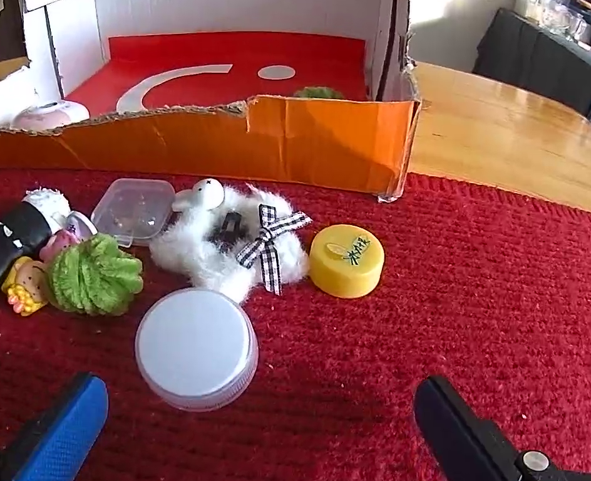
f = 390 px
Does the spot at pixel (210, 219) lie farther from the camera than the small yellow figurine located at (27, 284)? yes
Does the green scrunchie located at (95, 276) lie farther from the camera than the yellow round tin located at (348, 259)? no
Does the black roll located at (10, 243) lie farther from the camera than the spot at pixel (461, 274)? no
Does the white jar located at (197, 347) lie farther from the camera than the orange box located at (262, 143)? no
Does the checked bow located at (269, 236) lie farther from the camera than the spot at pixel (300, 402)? yes
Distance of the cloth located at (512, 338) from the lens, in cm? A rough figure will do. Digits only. 14
